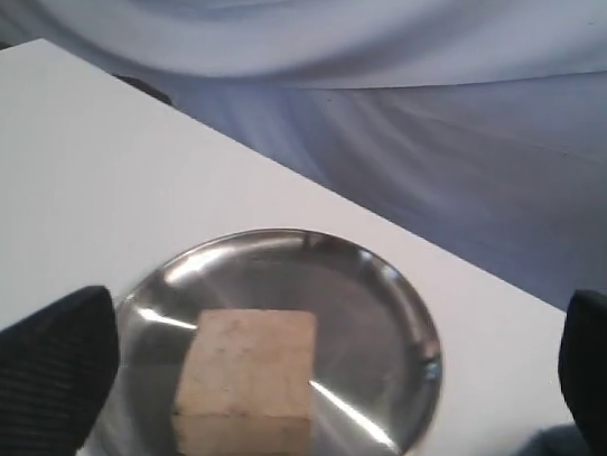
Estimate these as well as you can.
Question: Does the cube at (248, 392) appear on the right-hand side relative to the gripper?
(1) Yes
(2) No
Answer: 2

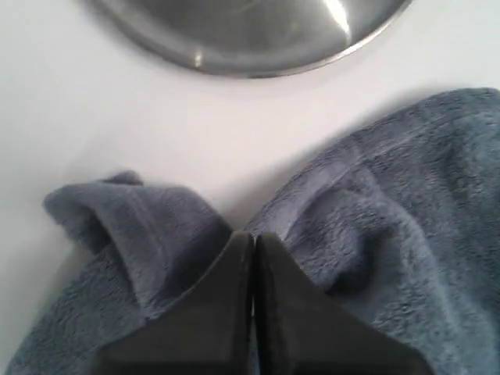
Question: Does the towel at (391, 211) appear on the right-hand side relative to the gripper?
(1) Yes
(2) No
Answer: 1

